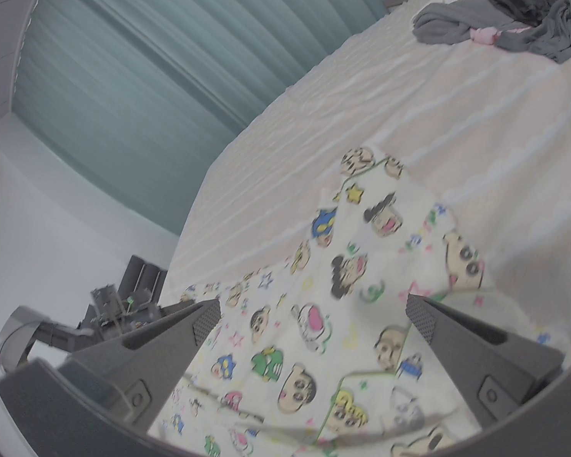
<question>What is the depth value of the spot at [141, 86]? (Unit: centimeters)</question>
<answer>108.2 cm from the camera.</answer>
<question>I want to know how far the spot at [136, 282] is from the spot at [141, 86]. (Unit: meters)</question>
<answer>About 1.793 m apart.</answer>
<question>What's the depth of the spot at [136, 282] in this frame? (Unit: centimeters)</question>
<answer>Depth: 180.4 cm.</answer>
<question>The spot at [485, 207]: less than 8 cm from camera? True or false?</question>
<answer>false</answer>
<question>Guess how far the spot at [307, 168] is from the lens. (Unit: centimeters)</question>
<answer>That's 37.7 cm.</answer>
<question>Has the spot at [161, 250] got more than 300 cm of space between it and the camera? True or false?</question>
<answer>false</answer>
